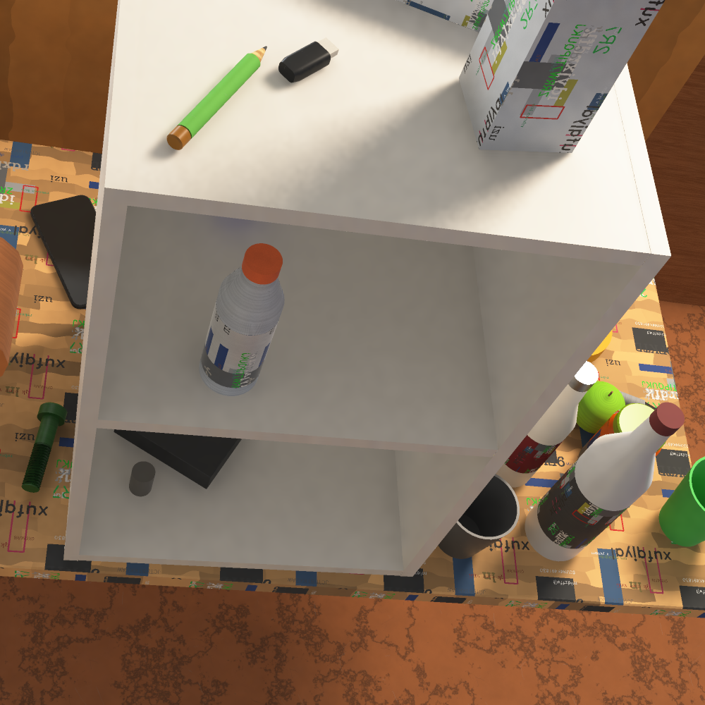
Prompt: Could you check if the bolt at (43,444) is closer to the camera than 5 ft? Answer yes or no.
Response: Yes

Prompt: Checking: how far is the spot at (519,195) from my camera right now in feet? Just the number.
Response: 2.7

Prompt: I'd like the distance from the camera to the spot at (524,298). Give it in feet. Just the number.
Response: 3.4

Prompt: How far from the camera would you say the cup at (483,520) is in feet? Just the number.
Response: 4.5

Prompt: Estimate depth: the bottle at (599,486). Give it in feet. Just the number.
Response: 4.1

